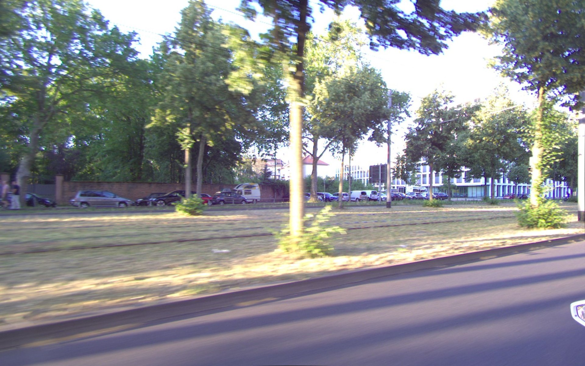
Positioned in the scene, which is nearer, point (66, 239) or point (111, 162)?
point (66, 239)

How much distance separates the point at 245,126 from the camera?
1480 cm

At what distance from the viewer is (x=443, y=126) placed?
2364cm

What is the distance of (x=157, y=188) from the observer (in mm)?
35839

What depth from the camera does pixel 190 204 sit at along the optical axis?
14984 millimetres

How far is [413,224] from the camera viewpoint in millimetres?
12079

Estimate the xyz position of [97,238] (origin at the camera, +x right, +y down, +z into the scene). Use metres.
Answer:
(-5.23, 1.35, 7.95)

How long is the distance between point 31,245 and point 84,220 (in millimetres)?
6197

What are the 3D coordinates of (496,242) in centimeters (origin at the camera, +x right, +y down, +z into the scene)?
(506, 138, 752)

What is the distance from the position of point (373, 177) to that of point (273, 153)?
43.7 ft

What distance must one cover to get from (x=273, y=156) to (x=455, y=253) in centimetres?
3484

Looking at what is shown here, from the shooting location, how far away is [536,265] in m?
6.02

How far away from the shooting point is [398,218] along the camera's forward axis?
14.1m

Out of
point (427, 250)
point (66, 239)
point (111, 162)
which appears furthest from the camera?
point (111, 162)

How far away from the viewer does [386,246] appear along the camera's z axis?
6959mm

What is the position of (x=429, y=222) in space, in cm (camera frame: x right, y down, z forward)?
(577, 154, 1283)

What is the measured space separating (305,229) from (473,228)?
8071 millimetres

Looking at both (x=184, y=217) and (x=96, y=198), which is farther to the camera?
(x=96, y=198)

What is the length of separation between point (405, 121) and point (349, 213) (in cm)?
1252

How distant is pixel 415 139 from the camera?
24.7m

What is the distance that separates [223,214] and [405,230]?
910 centimetres

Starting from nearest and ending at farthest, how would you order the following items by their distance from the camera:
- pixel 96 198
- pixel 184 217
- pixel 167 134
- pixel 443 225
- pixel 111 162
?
1. pixel 443 225
2. pixel 184 217
3. pixel 96 198
4. pixel 167 134
5. pixel 111 162

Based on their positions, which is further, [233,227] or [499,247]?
[233,227]
